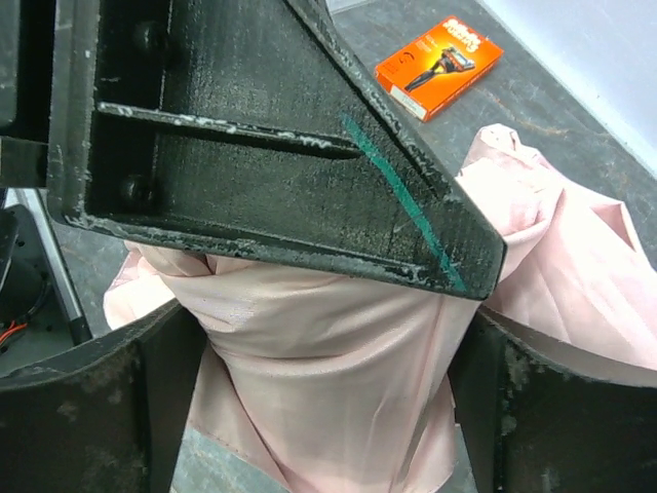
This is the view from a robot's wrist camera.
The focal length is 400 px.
Question: how about the pink fabric near 329,370, is it farther than 10 inches from the camera
(Y/N)
Answer: N.

Question: Can you tell how far the spot at 43,140 is from the camera? Measure in inches.
Answer: About 3 inches.

Question: From the camera's point of view, which is nearer: the spot at 302,36 or the spot at 171,366?
Answer: the spot at 302,36

Question: Can you tell if the spot at 191,95 is more than 4.8 inches away from the camera? (Y/N)
Answer: N.

Question: Could you work out the distance between the pink fabric near 329,370 and the spot at 191,95? Measure in inches.
Answer: ~3 inches

